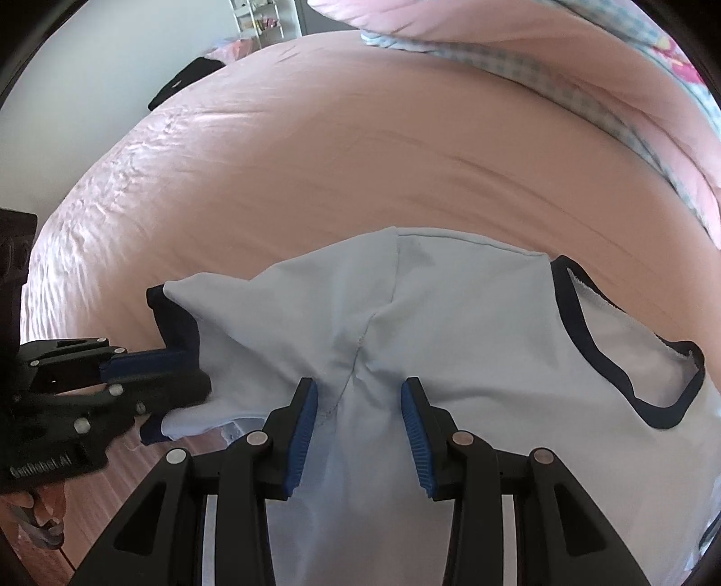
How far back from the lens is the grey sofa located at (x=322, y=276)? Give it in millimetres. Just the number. Not found
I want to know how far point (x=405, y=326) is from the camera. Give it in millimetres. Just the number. 143
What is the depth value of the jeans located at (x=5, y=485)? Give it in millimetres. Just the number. Jeans not visible
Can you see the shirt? Yes
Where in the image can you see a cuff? (x=180, y=325)
